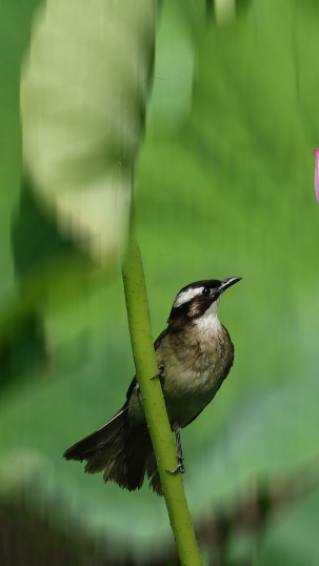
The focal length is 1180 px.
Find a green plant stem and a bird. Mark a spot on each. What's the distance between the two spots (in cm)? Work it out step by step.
Green plant stem: pixel (155, 405), depth: about 68.1 cm
Bird: pixel (181, 388), depth: about 83.2 cm
Offset across the image: about 1.8 cm
Depth offset = 83.2 - 68.1 = 15.1 cm
Straight-line distance = sqrt(offset across the image^2 + depth offset^2) = sqrt(1.8^2 + 15.1^2) = 15.2 cm
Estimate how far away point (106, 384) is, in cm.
77.3
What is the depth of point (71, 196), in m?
0.649
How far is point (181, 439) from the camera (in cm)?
79.3
